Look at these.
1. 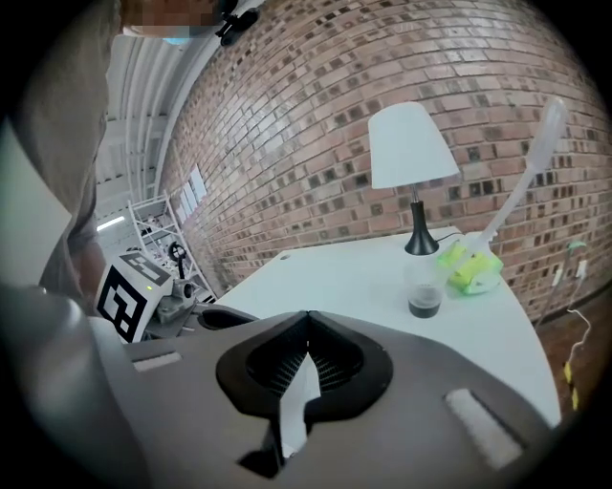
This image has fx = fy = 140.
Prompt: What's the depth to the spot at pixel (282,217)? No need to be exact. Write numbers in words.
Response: seventy-four centimetres

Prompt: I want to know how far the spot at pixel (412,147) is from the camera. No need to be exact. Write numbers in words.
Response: twenty-one centimetres

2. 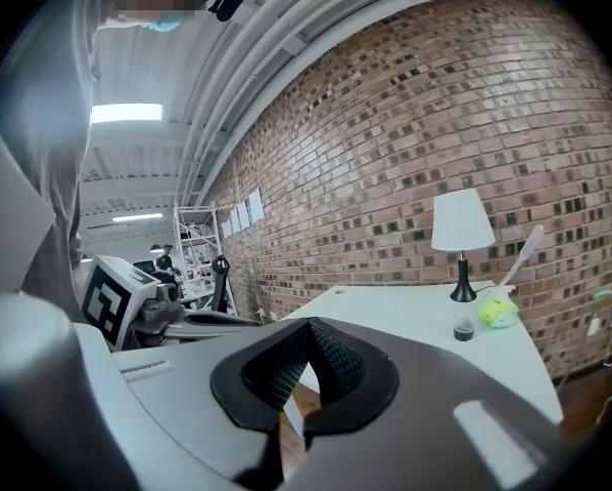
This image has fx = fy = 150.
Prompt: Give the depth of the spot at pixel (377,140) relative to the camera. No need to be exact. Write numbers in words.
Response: sixty-three centimetres

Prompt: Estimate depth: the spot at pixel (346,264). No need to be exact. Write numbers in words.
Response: eighty-six centimetres

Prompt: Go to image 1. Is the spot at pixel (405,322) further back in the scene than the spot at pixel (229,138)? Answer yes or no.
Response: no

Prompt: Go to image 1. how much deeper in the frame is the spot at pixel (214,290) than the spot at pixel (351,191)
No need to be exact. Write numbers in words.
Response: one hundred forty-four centimetres

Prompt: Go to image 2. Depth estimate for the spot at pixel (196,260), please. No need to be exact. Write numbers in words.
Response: two hundred thirty centimetres

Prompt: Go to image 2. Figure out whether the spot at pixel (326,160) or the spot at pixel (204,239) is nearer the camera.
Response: the spot at pixel (326,160)

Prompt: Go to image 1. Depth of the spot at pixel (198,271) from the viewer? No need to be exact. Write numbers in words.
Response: one hundred ninety-two centimetres

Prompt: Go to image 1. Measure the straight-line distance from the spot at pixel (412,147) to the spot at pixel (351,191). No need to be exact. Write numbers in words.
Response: thirty-one centimetres

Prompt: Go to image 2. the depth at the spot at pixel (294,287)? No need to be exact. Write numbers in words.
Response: one hundred twenty-one centimetres

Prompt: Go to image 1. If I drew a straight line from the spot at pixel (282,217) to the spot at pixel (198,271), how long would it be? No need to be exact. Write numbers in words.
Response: two hundred seven centimetres

